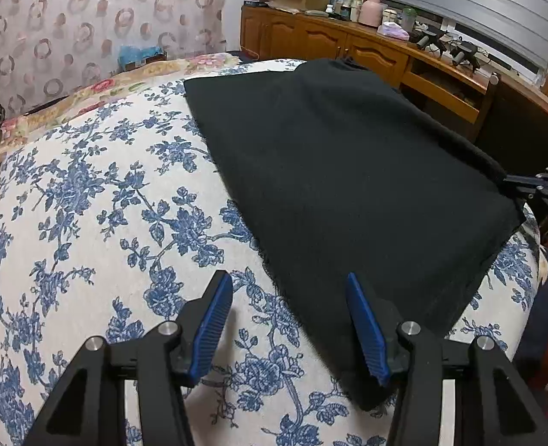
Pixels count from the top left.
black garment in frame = yes
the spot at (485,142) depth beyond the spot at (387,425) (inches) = 20.4
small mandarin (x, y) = not in view
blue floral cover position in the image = (100,224)
